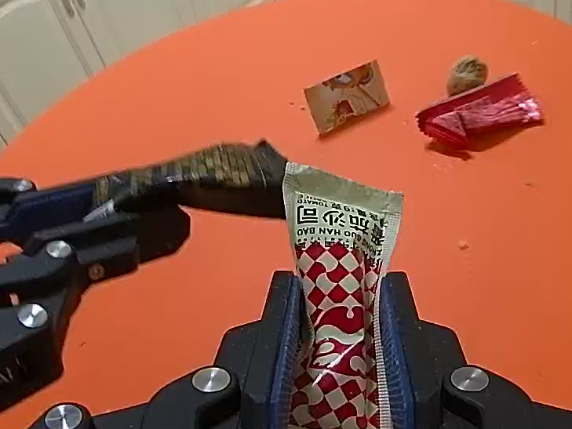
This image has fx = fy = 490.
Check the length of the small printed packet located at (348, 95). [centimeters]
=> 5.2 centimeters.
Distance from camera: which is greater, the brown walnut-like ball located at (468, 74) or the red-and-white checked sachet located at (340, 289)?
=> The brown walnut-like ball.
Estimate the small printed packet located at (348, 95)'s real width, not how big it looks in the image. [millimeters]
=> 30 millimeters.
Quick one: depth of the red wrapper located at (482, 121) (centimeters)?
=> 26.0 centimeters.
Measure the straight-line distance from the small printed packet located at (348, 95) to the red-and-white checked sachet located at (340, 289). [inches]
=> 7.6 inches.
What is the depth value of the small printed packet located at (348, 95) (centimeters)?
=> 29.6 centimeters.
